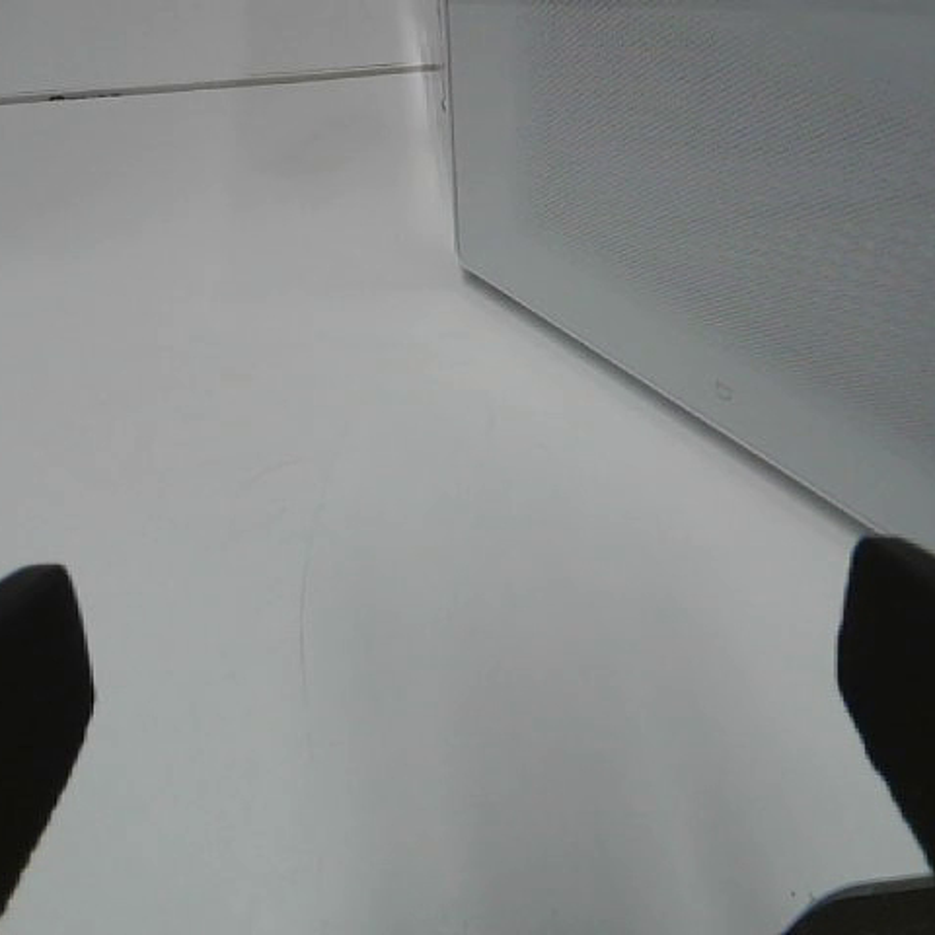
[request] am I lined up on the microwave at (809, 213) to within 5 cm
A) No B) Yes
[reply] A)
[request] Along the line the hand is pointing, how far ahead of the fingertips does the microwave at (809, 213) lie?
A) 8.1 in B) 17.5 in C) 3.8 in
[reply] A)
